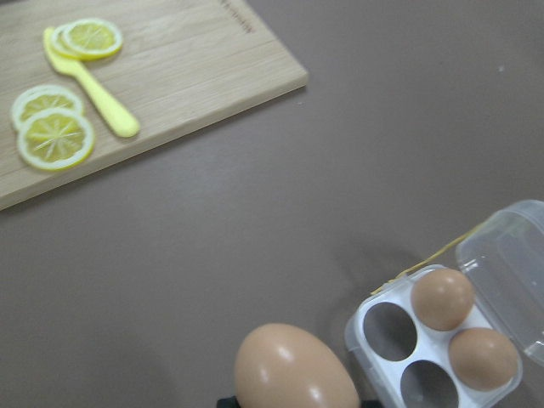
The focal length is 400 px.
<question>Depth of the point at (257, 358) from the viewer, in cm? Leave out the unit.</question>
<answer>15.4</answer>
<question>The point at (371, 394) vs the point at (426, 201): is the first one farther from the camera? True or false?</question>
<answer>False</answer>
<question>farther from camera: the point at (23, 168) or the point at (528, 183)?</question>
<answer>point at (528, 183)</answer>
<question>Depth reading at the point at (120, 390), in cm? Leave out the unit.</question>
<answer>27.6</answer>
<question>What's the distance from my viewpoint to the point at (404, 93), in cm? Leave out the unit.</question>
<answer>47.6</answer>
